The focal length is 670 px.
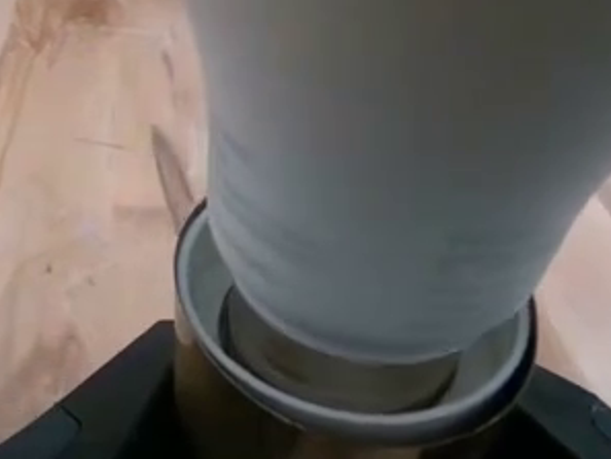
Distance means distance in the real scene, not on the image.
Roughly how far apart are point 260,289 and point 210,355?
1.1cm

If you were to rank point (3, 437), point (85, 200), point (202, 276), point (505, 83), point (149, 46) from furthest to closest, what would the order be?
point (149, 46) → point (85, 200) → point (3, 437) → point (202, 276) → point (505, 83)

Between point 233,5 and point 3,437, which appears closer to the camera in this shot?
point 233,5

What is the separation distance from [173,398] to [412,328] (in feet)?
0.106

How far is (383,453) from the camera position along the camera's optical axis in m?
0.068

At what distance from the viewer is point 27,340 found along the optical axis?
134 mm

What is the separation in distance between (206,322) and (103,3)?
0.205 m

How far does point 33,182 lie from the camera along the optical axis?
0.168m

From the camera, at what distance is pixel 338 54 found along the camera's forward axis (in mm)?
45

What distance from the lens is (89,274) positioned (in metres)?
0.150

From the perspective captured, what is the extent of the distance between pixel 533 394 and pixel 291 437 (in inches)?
1.14

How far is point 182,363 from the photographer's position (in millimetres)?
79

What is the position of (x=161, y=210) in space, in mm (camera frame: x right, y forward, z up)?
(-37, 170, 5)

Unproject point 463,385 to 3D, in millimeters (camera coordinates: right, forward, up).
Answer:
(16, 70, -16)

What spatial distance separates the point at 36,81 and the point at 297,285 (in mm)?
168

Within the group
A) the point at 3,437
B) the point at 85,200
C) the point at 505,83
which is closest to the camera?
the point at 505,83

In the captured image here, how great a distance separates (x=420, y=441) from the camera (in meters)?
0.068

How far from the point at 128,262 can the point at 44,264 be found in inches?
0.75

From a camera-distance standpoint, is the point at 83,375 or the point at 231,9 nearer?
the point at 231,9

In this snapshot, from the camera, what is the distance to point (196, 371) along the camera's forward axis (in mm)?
74

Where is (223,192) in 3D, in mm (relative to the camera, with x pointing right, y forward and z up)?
(-8, 62, 3)

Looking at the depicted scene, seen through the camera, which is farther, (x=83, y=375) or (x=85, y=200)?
(x=85, y=200)

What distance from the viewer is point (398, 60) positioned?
1.75 inches
